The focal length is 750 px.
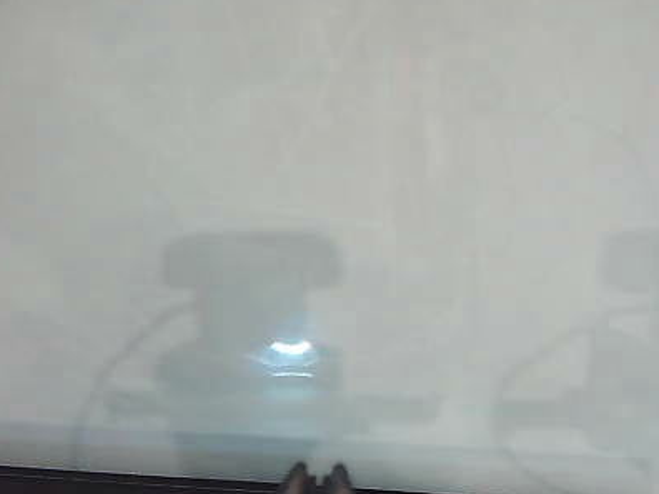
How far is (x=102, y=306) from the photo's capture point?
0.374m

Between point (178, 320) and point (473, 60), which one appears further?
point (178, 320)

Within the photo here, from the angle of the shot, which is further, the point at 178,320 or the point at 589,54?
the point at 178,320

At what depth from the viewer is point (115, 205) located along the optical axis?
1.132ft

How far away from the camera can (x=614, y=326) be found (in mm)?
337

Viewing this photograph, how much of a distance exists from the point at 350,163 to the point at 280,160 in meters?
0.029

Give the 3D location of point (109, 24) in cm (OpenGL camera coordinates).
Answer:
(-8.1, 8.2, -28.3)

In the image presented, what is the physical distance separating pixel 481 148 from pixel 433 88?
1.32 inches

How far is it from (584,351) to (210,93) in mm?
203

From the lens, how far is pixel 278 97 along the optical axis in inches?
11.57

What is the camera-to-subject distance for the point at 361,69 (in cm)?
28.0

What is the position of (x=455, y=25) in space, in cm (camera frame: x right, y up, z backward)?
(4.4, 7.9, -26.2)

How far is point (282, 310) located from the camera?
0.363 meters

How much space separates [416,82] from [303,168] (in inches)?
2.51

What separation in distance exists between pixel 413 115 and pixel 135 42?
10.8 centimetres

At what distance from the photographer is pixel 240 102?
298 millimetres

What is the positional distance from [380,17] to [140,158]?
0.123 metres

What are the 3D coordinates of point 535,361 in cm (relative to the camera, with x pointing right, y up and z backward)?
(9.7, -5.4, -35.3)

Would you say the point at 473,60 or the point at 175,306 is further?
the point at 175,306

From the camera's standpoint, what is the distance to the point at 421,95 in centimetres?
28.4

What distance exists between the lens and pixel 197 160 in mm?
322
